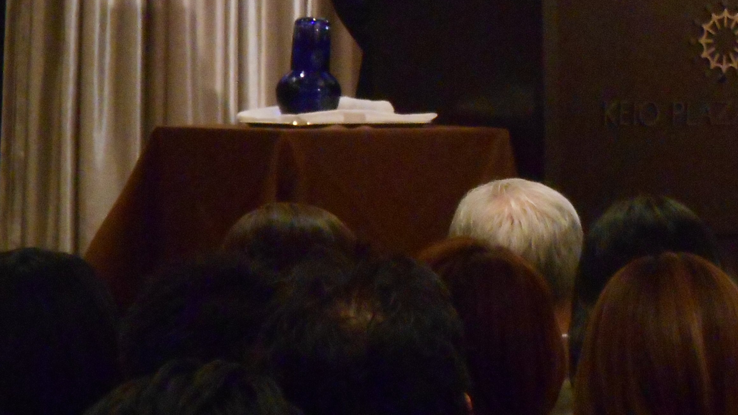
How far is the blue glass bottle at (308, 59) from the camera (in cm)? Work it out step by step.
Opposite edges: (308, 16), (308, 112)
Actual size ~ 16.3 cm
Size in pixels = 112 - 16 = 96 px
Focal length ~ 8620 px
Distance = focal length * actual size / size in pixels = 8620 * 16.3 / 96 = 1463.6 cm
